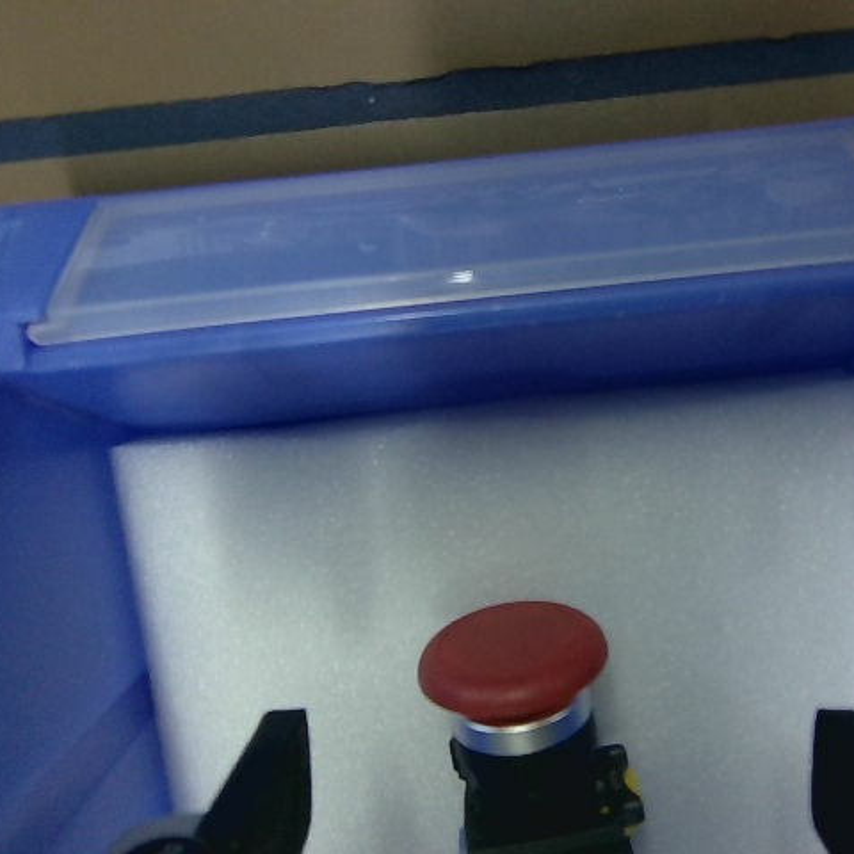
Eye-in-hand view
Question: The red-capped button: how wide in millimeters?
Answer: 37 mm

